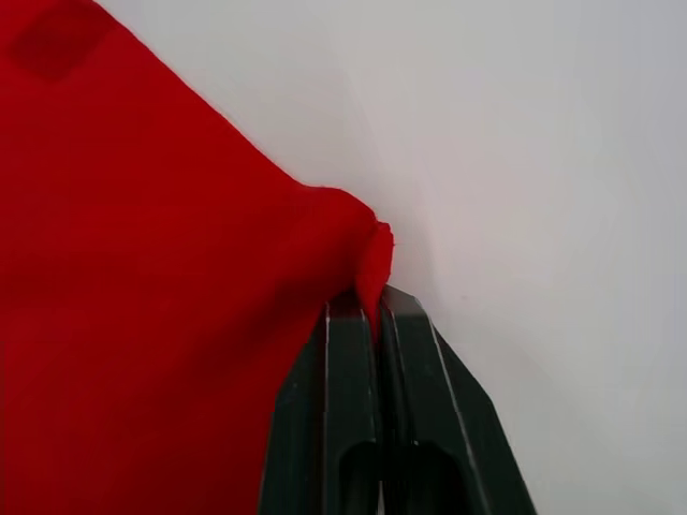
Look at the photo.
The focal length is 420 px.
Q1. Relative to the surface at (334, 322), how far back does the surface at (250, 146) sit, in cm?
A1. My estimate is 4.7 cm.

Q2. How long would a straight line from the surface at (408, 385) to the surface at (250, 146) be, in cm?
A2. About 8.3 cm.

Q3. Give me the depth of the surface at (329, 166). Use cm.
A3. I'd estimate 11.5 cm.

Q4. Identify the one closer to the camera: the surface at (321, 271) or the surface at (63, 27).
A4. The surface at (321, 271).

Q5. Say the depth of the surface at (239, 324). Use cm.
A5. It's 9.4 cm away.

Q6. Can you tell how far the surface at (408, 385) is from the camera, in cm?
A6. Close to 6.1 cm.

